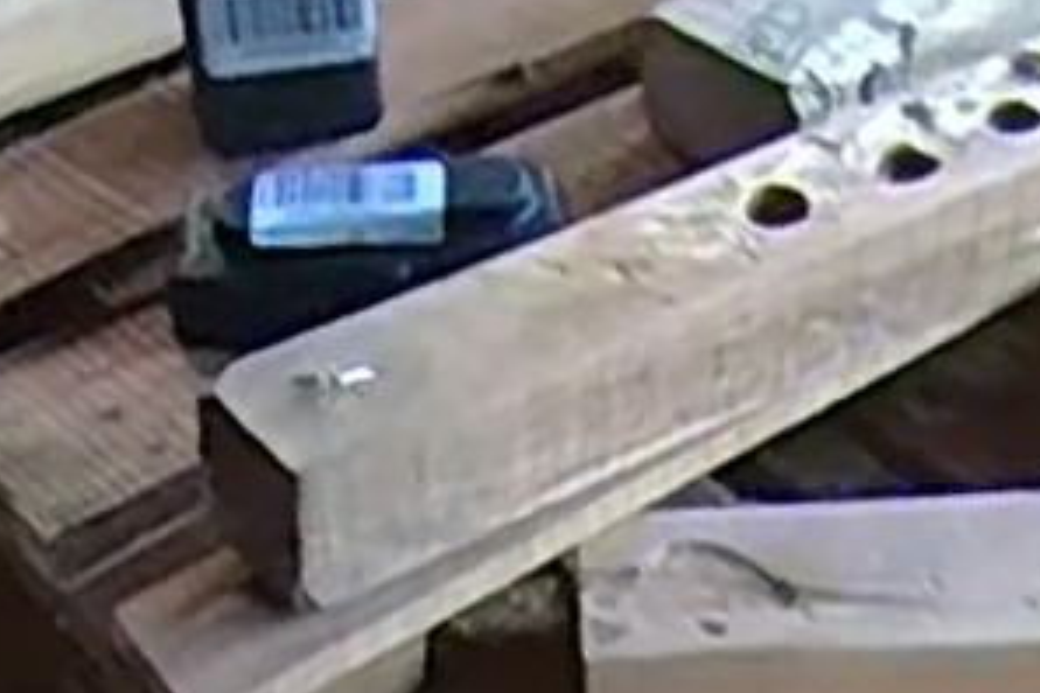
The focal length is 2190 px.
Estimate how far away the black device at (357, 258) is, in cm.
57.9
